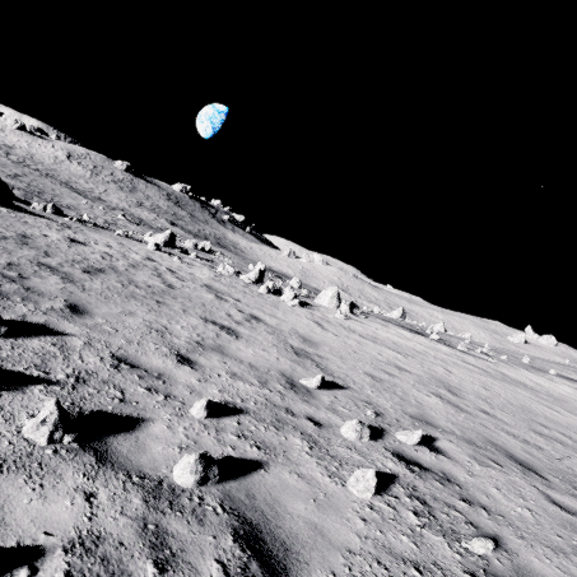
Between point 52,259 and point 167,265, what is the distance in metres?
7.13

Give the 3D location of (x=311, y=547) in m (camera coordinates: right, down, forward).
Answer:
(0.19, 2.09, 3.14)

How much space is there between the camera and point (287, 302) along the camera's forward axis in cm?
1796

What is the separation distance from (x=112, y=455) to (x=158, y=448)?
0.44 metres

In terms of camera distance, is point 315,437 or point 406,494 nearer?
point 406,494

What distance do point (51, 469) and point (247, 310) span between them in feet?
32.4

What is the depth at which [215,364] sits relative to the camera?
678cm

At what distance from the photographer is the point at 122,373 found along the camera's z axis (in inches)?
207

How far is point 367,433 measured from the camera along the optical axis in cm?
561

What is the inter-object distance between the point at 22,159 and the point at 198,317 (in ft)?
224

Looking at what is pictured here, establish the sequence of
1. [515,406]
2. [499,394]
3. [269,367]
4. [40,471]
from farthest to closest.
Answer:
[499,394]
[515,406]
[269,367]
[40,471]

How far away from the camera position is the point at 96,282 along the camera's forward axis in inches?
396

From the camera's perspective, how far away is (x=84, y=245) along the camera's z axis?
15810 millimetres

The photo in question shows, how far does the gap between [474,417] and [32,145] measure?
93262mm

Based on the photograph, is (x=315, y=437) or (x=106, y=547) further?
(x=315, y=437)

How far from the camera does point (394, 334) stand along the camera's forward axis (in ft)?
58.4

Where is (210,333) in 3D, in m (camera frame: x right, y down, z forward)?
(-1.64, 0.99, 8.72)

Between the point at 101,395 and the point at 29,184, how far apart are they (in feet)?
136

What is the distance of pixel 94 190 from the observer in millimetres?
65506

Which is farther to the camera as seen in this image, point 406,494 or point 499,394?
point 499,394

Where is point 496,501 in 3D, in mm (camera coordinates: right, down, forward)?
(2720, 2796, 5064)

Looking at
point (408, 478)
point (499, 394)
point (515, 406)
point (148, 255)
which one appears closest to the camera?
point (408, 478)

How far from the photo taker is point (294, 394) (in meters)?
6.58
